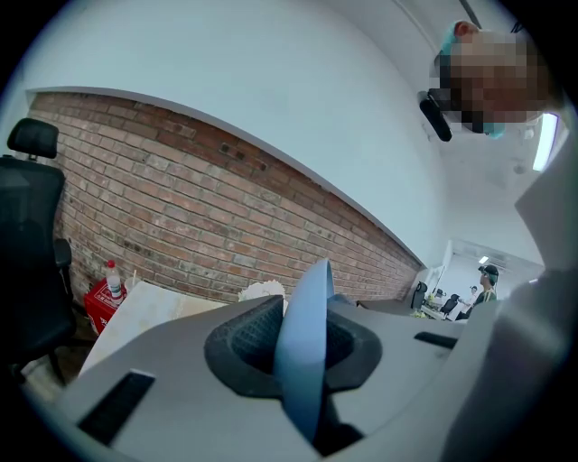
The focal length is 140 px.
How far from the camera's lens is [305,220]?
79.0cm

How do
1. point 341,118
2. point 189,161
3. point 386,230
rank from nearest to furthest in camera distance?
1. point 189,161
2. point 341,118
3. point 386,230

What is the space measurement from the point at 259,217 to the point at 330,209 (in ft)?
1.47

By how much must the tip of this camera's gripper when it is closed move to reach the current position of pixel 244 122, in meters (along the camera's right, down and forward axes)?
(-0.174, -0.462, 0.309)

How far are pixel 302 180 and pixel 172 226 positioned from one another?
0.71 metres

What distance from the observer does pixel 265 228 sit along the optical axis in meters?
0.70

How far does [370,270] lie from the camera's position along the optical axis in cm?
121.1

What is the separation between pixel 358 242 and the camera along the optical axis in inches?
40.38

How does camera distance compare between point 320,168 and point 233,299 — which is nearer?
point 320,168

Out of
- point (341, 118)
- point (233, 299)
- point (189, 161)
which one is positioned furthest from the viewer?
point (233, 299)

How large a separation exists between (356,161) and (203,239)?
2.880 ft

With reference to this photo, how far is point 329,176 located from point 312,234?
360 mm

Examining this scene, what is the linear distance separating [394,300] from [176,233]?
2.75 metres

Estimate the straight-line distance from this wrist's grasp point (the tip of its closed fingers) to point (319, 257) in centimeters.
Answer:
81.4

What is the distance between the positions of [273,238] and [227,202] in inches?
11.82

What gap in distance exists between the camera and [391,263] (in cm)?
138.7

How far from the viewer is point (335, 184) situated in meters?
0.64

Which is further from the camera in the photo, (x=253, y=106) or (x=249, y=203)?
(x=249, y=203)

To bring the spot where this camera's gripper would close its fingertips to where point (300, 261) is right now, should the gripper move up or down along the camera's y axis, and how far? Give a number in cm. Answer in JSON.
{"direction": "down", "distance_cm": 13.7}

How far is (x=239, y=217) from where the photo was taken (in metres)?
0.64

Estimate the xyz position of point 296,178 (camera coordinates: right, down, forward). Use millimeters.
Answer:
(43, -287, 710)

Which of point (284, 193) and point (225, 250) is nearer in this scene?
point (225, 250)

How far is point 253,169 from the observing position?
2.014 feet

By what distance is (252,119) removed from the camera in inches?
16.73

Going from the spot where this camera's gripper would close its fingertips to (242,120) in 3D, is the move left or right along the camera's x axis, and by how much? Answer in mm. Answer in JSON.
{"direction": "left", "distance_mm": 181}

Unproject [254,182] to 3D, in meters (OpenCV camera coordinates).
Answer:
(-0.167, -0.235, 0.631)

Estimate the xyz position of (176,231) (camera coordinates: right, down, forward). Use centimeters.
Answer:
(-52.8, 0.3, 53.8)
